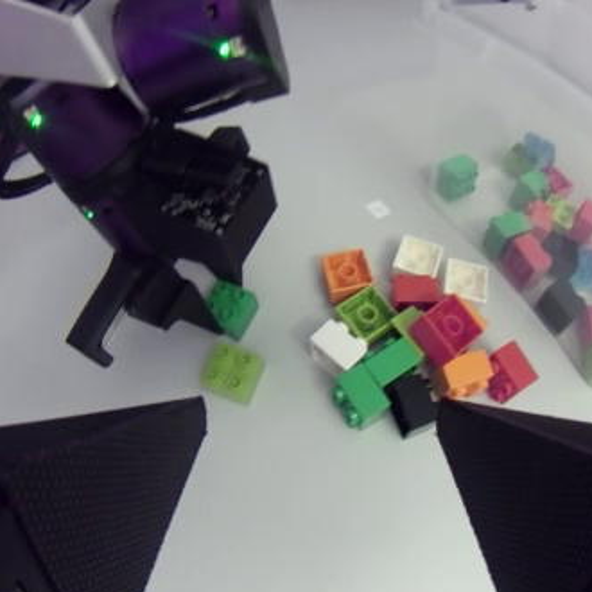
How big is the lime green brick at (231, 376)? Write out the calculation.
True size ≈ 3.2 cm
Endpoints: (224, 395), (242, 350)
Apparent size = √((242 - 224)² + (395 - 350)²) = 48 px
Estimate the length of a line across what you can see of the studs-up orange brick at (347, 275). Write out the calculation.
True size ≈ 3.3 cm
Endpoints: (324, 281), (368, 270)
Apparent size = √((368 - 324)² + (281 - 270)²) = 45 px
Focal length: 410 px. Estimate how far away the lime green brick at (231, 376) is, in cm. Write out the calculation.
Distance = focal length · true size / apparent size = 410 · 3.2 / 48 = 27.3 cm
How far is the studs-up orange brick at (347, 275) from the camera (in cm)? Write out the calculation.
Distance = focal length · true size / apparent size = 410 · 3.3 / 45 = 30.1 cm
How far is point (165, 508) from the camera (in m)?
0.079
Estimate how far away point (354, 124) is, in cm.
41.0
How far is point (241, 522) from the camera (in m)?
0.225
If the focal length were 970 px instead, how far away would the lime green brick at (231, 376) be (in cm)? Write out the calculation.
Distance = focal length · true size / apparent size = 970 · 3.2 / 48 = 64.7 cm
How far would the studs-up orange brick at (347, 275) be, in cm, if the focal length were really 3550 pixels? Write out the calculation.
Distance = focal length · true size / apparent size = 3550 · 3.3 / 45 = 260.3 cm
